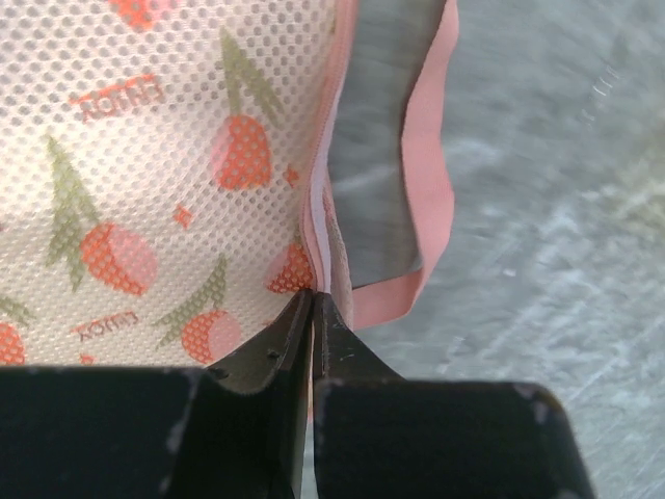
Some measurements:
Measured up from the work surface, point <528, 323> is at 0.0 inches.
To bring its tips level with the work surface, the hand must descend 1.5 inches.
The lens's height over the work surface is 6.2 inches.
